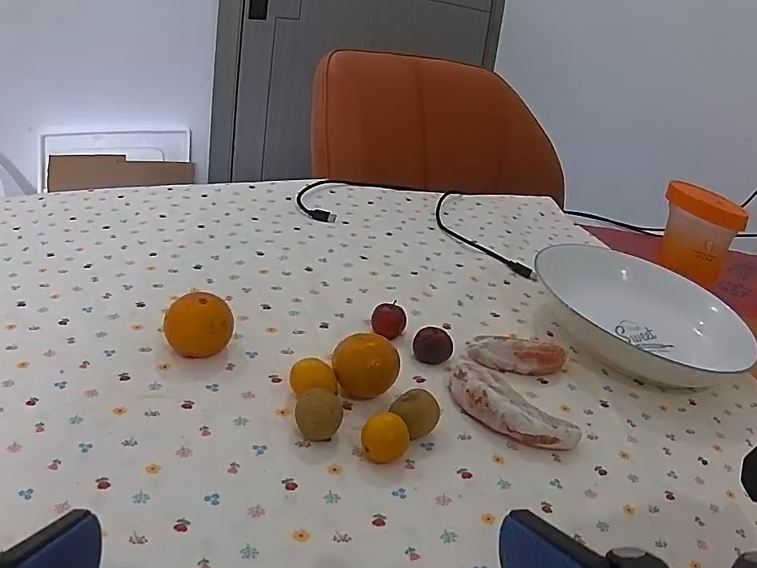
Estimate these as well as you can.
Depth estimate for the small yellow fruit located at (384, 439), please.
30.0 centimeters
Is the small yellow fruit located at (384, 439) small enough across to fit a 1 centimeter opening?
no
